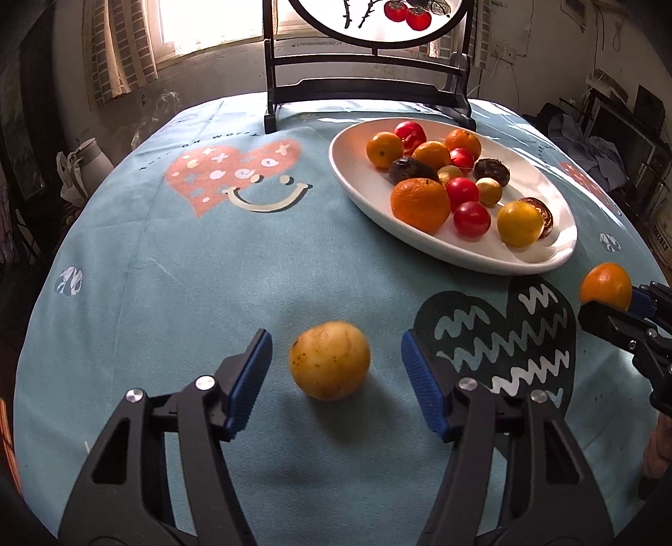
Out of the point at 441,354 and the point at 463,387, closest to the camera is the point at 463,387.
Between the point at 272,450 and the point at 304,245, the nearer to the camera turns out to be the point at 272,450.
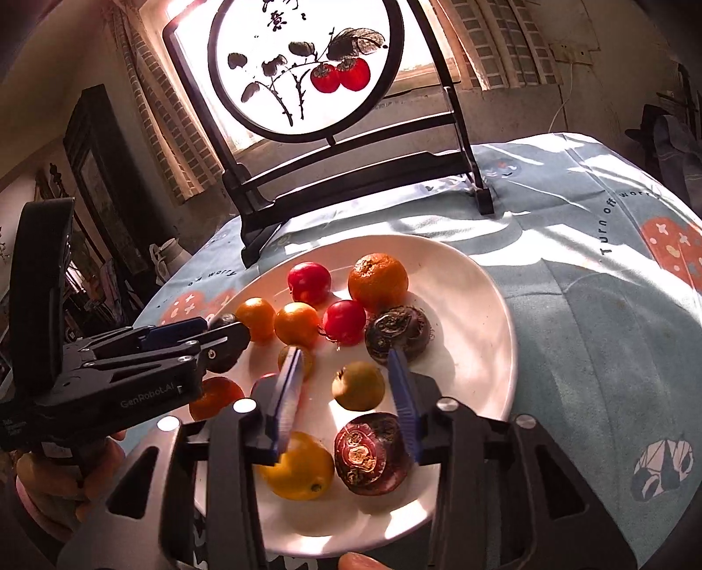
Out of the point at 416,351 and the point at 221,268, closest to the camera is the point at 416,351.
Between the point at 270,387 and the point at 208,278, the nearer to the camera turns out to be the point at 270,387.
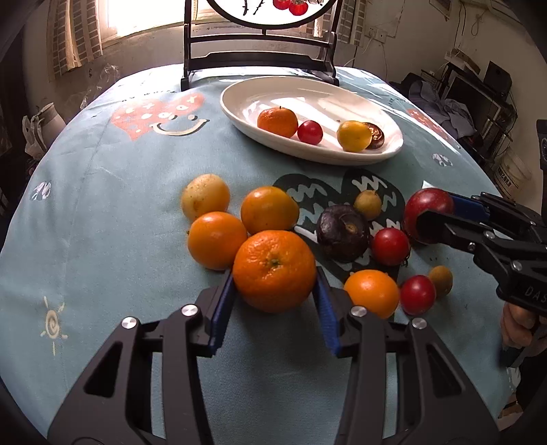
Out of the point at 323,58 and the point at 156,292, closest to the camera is the point at 156,292.
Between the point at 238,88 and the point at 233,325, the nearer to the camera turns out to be the point at 233,325.
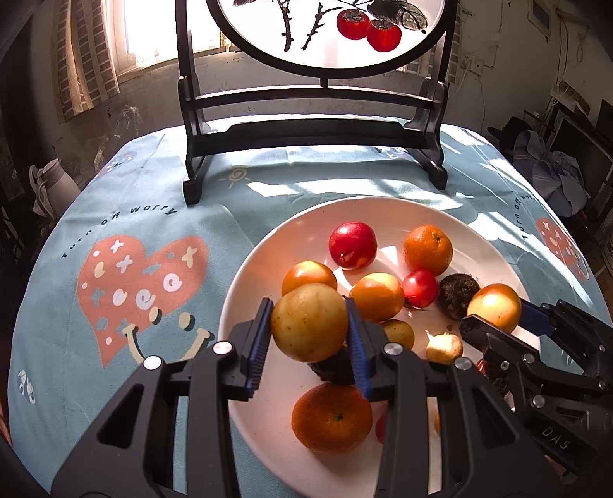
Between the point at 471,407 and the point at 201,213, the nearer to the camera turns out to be the point at 471,407.
